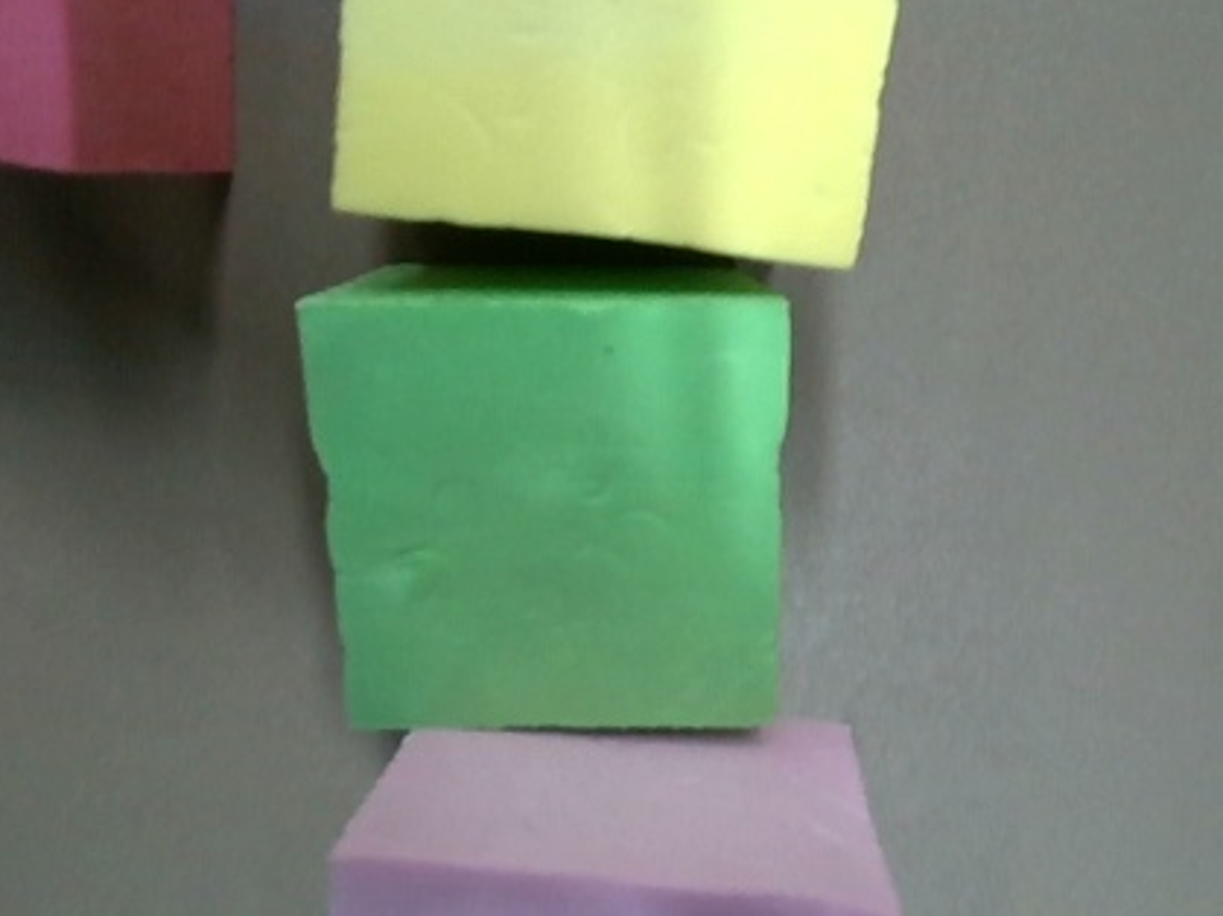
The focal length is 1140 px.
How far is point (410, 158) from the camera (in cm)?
13.0
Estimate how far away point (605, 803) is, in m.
0.145
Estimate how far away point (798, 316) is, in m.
0.198
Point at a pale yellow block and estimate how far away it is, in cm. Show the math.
Position in the image: (617, 30)
Endpoints: (342, 19), (887, 46)
Span in the image = sqrt((887 - 342)^2 + (46 - 19)^2) = 546 px
True span ≈ 6.2 cm
Depth = focal length * true span / span in the image = 1140 * 6.2 / 546 = 12.9 cm
